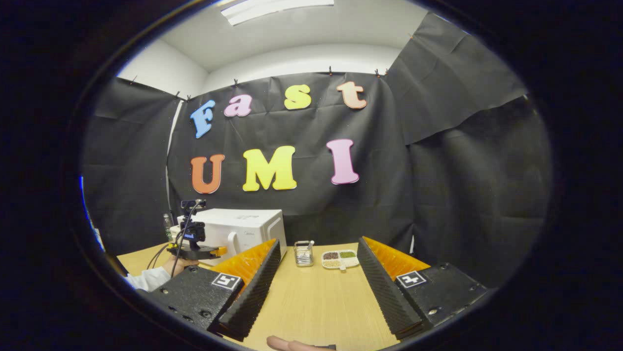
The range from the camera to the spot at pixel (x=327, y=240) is 33.9 in.
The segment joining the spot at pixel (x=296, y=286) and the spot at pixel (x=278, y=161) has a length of 29.9 in.
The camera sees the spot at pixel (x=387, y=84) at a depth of 35.8 in.
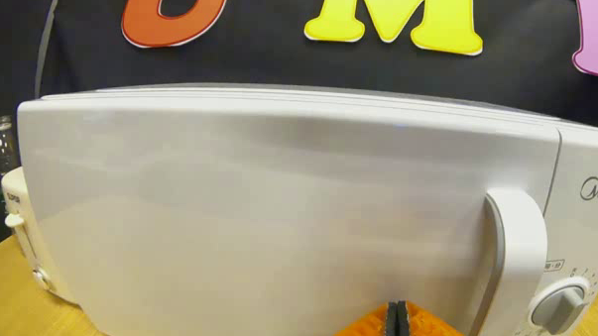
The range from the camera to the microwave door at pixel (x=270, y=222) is 5.1 in.
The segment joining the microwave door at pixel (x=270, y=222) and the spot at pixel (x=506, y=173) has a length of 3.8 in.
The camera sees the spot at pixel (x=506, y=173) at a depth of 4.0 in.
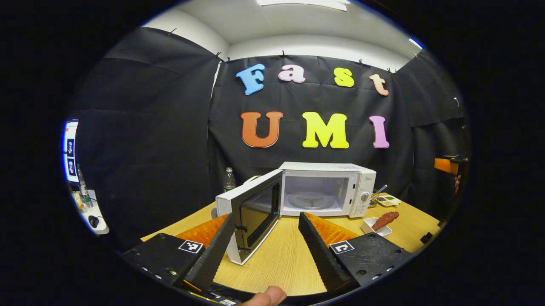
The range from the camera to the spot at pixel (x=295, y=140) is 36.8 in.
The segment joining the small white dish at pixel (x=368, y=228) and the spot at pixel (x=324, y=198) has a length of 12.6 in.
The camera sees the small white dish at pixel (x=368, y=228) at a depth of 12.6 in.
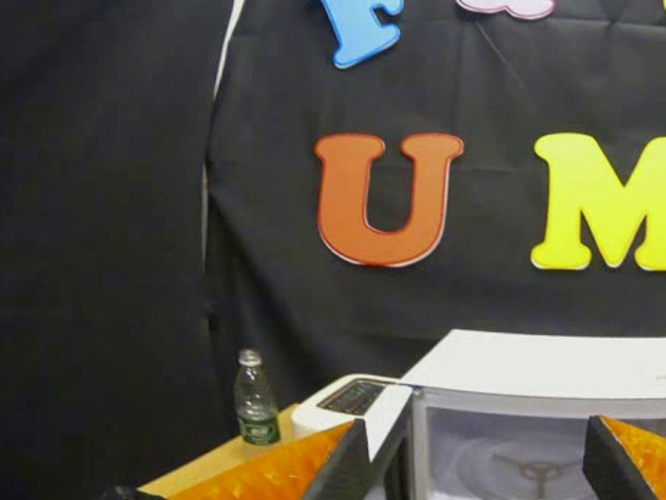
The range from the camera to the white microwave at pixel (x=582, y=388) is 15.5 in.
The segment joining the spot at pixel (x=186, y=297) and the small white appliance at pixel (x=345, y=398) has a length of 20.6 in.
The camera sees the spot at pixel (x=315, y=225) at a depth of 38.0 in.
